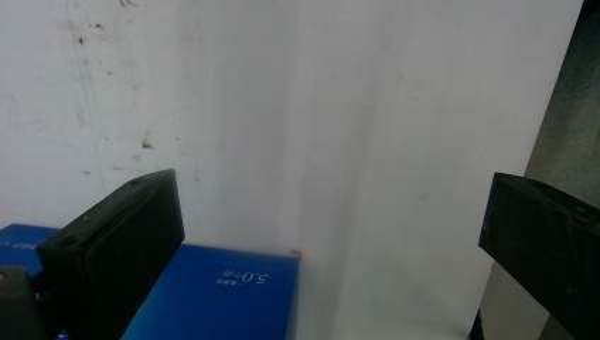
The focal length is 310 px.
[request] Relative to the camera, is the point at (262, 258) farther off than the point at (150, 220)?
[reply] yes
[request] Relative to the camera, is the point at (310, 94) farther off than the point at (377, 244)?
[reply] no
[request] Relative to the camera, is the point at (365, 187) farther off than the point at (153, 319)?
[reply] yes
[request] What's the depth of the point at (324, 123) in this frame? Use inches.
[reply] approximately 7.8 in
